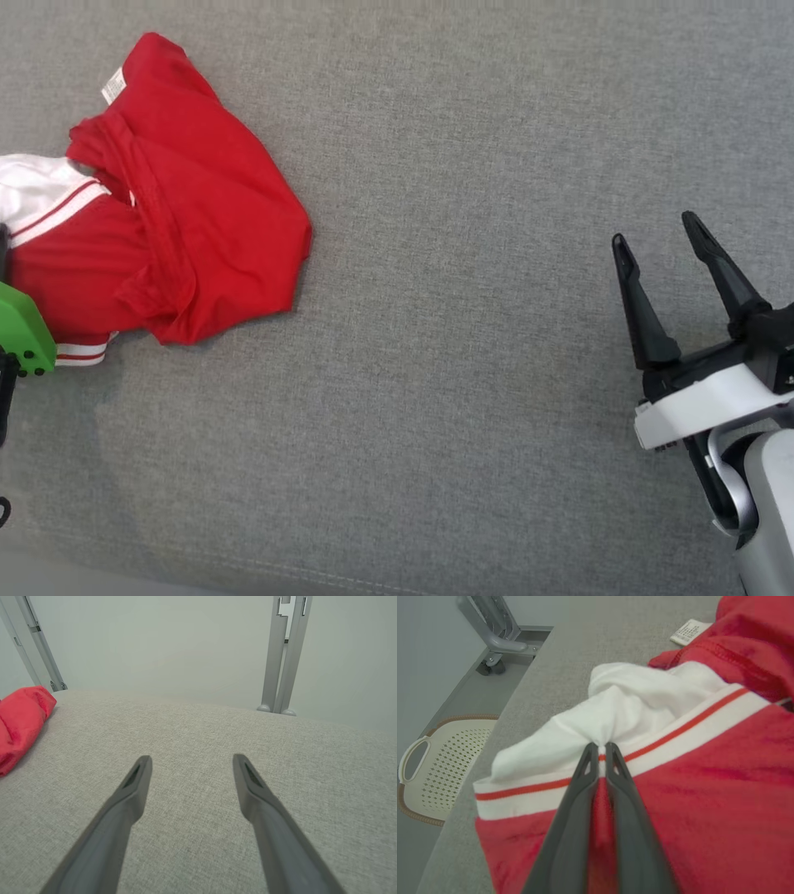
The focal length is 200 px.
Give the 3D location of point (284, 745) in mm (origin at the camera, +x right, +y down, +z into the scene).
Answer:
(97, 1, 239)

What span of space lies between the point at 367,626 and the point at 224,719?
38.7cm

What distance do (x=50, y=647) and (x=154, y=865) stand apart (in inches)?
46.49

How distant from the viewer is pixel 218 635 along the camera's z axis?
567 mm

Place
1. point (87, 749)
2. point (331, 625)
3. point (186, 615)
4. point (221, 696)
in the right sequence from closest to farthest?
1. point (87, 749)
2. point (331, 625)
3. point (186, 615)
4. point (221, 696)

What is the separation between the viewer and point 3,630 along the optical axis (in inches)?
30.51

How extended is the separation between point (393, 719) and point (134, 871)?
0.626 meters

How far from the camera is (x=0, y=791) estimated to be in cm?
20.2

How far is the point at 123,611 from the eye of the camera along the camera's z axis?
65.1 cm

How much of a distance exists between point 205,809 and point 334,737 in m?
0.191

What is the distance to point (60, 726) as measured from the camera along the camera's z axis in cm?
31.1

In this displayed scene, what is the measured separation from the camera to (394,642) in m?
0.416

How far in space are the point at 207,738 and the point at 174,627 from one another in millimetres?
500

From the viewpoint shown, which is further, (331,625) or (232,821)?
(331,625)

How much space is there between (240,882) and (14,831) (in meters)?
0.190

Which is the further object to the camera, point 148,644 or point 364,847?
point 148,644

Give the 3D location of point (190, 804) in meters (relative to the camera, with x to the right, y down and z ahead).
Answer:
(-0.007, 0.050, 0.175)

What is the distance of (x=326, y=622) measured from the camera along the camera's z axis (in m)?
0.449

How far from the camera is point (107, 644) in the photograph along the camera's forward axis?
0.757 metres

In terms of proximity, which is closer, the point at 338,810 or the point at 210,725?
the point at 338,810

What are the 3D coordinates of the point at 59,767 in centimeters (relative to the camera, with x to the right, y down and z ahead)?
(-16.3, 2.7, 22.5)

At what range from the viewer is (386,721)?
496 millimetres

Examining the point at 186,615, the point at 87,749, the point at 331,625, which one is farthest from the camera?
the point at 186,615
